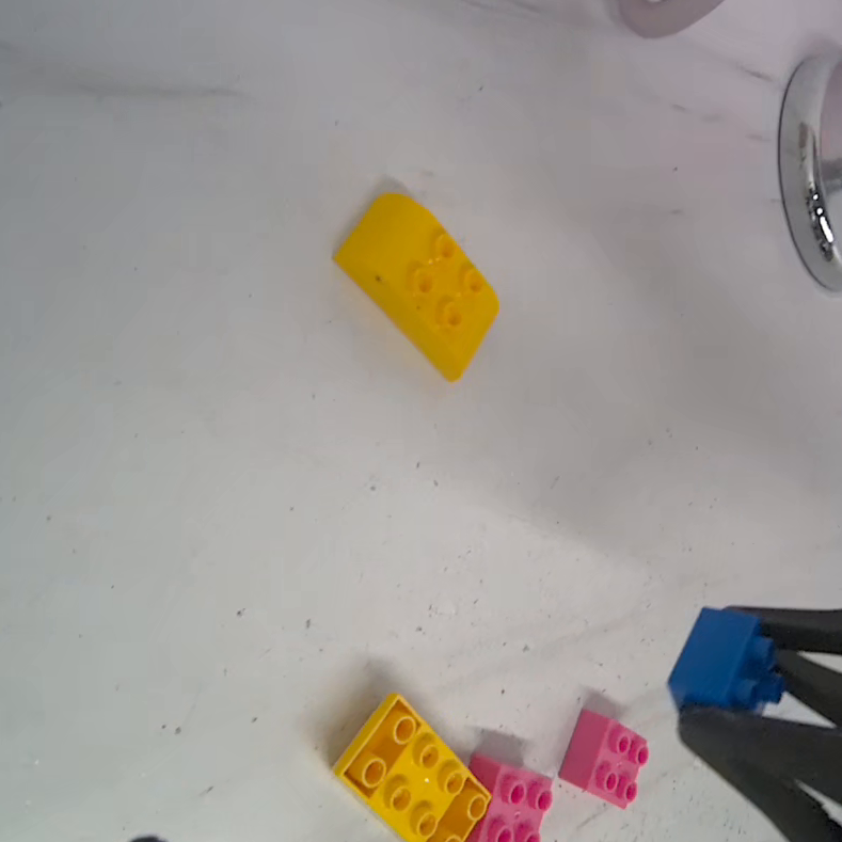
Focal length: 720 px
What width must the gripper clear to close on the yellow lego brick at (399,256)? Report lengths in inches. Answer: approx. 1.4 in
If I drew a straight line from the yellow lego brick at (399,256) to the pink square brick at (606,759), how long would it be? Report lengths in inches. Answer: approx. 9.1 in
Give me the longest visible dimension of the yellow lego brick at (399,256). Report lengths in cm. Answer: approx. 6.1 cm
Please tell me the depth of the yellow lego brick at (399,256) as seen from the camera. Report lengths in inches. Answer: approx. 10.1 in
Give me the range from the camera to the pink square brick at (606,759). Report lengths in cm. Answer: approx. 33.8 cm
